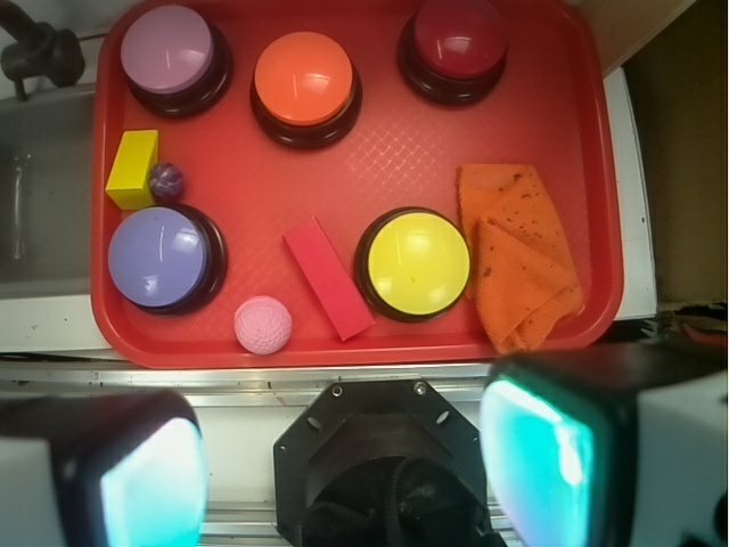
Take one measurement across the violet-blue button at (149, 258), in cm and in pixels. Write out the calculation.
True span ≈ 7.3 cm
Edges: (108, 258), (207, 258)
Span in pixels = 207 - 108 = 99 px
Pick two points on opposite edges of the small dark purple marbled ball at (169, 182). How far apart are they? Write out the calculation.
True span ≈ 2.4 cm
Edges: (149, 182), (183, 182)
Span in pixels = 183 - 149 = 34 px
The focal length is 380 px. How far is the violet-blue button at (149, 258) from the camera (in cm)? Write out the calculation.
Depth = focal length · true span / span in pixels = 380 · 7.3 / 99 = 28.0 cm
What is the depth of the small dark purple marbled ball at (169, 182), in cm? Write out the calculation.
Depth = focal length · true span / span in pixels = 380 · 2.4 / 34 = 26.8 cm
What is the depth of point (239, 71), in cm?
30.2
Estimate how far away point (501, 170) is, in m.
0.30
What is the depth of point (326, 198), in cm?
29.9
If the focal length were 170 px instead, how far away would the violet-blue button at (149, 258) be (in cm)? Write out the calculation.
Depth = focal length · true span / span in pixels = 170 · 7.3 / 99 = 12.5 cm
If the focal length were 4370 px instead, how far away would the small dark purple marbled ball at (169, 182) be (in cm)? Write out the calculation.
Depth = focal length · true span / span in pixels = 4370 · 2.4 / 34 = 308.5 cm
